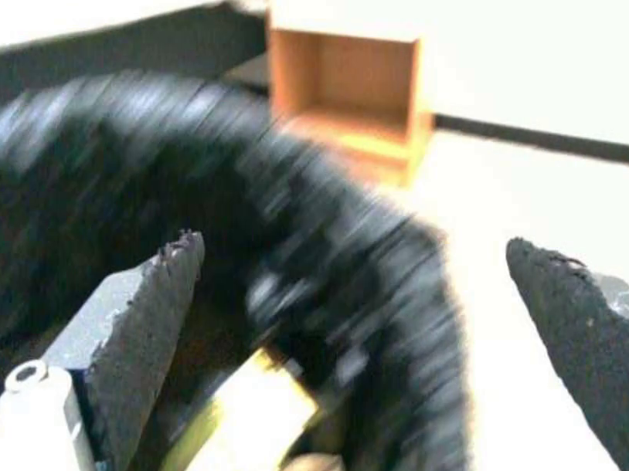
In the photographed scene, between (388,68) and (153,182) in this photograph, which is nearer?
(153,182)

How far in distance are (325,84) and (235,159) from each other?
113.8cm

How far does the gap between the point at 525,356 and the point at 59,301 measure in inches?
24.11

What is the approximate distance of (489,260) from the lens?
757mm

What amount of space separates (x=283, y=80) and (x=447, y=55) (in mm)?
523

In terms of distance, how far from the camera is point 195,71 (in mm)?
871

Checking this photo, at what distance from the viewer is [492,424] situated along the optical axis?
0.496 metres

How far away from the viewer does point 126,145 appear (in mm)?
183

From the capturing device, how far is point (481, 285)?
702mm

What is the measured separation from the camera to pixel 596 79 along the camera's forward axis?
102.5 centimetres

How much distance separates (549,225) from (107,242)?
0.915 metres

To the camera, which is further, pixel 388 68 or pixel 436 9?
pixel 388 68

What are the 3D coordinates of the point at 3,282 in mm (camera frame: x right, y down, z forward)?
(-153, 18, 188)

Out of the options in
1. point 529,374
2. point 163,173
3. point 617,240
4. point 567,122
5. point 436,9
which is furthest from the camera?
point 567,122

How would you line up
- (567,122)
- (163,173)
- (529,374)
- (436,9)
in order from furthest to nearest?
(567,122), (436,9), (529,374), (163,173)

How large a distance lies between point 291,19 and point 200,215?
2.708 feet

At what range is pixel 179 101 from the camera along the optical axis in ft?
0.626

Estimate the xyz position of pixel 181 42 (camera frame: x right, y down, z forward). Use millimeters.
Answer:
(-277, -304, 802)

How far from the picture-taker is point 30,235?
0.187 metres

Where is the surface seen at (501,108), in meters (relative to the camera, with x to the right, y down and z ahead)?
(0.583, -0.296, 1.150)

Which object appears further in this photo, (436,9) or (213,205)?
(436,9)

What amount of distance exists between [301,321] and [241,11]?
2.871ft

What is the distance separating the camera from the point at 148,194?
7.76 inches
